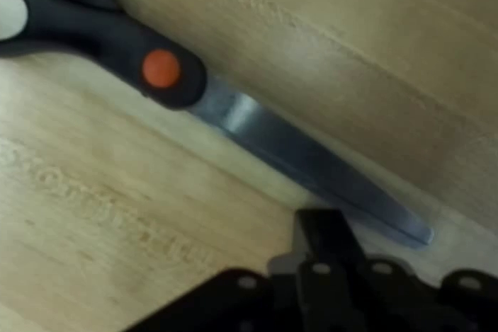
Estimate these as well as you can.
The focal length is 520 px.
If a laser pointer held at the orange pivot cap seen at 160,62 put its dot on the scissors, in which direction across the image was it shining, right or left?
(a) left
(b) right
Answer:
(a) left
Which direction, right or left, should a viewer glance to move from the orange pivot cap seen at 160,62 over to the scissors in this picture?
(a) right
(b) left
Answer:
(b) left
